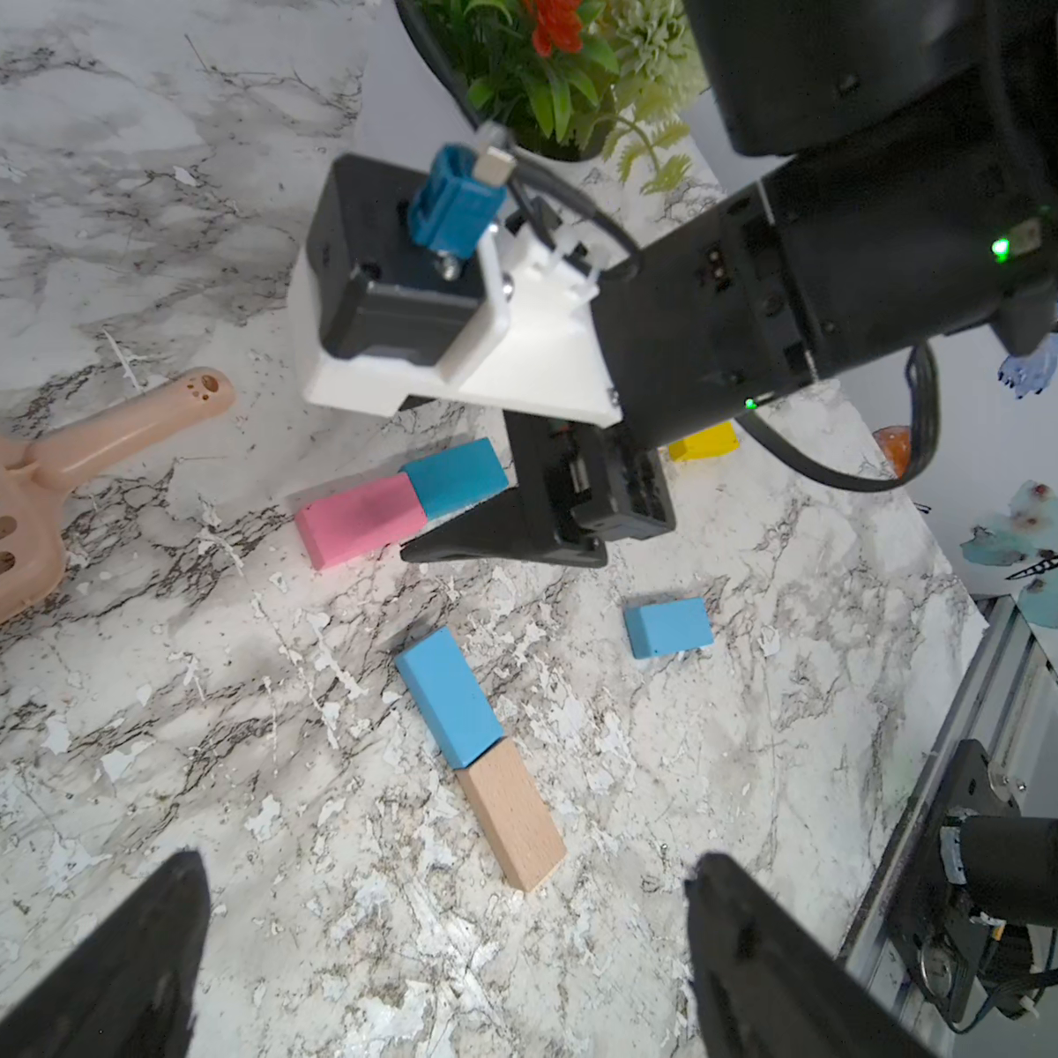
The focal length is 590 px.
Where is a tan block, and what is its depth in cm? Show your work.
Location: (521, 831)
Opposite edges: (484, 831), (543, 801)
Size in the image = sqrt((543 - 484)^2 + (831 - 801)^2) = 66 px
True size: about 3.2 cm
Depth = focal length * true size / size in the image = 590 * 3.2 / 66 = 28.6 cm
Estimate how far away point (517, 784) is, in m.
0.287
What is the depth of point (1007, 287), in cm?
12.9
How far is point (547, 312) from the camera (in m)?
0.168
